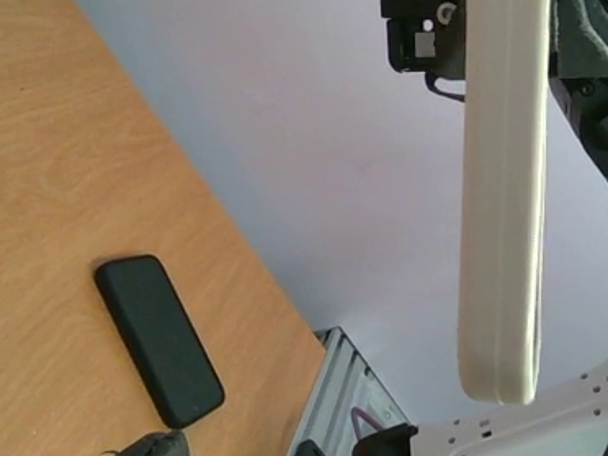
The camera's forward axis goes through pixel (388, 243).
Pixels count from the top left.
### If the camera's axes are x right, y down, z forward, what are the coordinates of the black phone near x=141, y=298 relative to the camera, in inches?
(-8.2, 1.8, 21.1)

